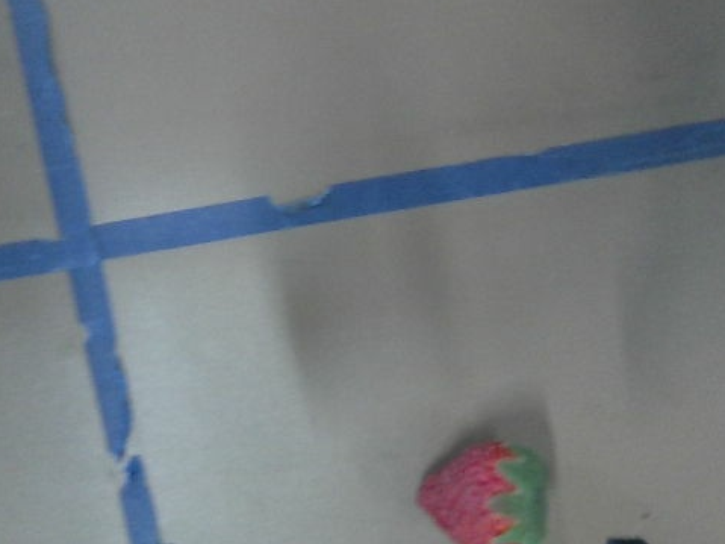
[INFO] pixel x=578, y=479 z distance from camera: 8.4 inches.
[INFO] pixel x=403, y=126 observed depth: 7.5 inches.
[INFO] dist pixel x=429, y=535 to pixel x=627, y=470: 2.5 inches.
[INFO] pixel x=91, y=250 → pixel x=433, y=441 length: 4.4 inches.
